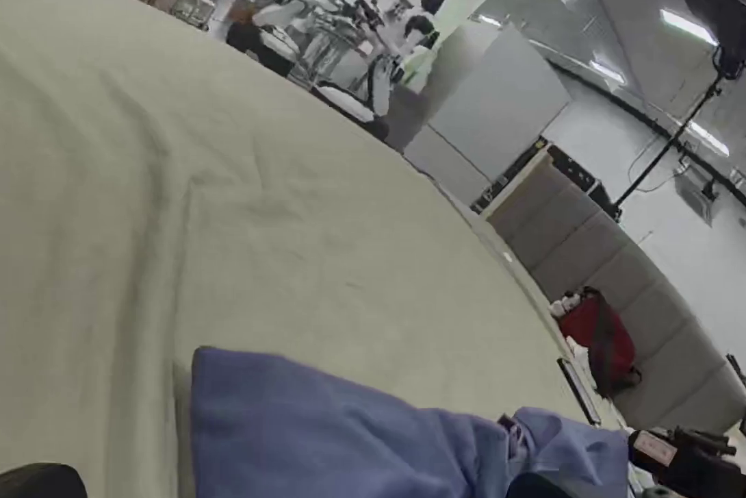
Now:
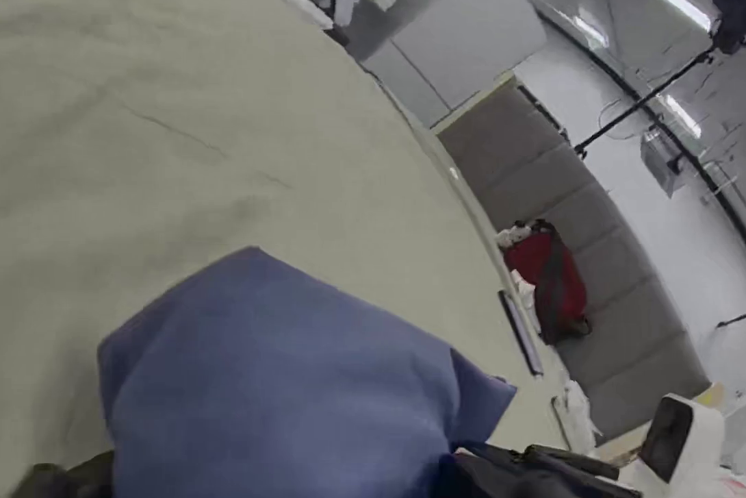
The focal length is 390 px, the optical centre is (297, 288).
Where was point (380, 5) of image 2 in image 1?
[413, 89]
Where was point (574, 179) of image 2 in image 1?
[613, 243]
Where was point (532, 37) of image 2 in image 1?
[556, 98]
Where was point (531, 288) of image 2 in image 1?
[585, 351]
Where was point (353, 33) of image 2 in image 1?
[391, 120]
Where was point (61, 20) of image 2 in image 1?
[270, 210]
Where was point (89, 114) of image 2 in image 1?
[325, 291]
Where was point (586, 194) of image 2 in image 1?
[624, 255]
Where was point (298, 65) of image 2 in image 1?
[386, 198]
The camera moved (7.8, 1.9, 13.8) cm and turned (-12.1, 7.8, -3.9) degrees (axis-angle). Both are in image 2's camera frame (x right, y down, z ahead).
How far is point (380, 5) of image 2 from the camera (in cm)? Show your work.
Same point in image 1: (413, 89)
Lens distortion: too large to triangulate
Estimated depth ≈ 278.7 cm
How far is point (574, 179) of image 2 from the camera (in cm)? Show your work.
Same point in image 1: (613, 243)
Lens distortion: too large to triangulate
Estimated depth ≈ 88.8 cm
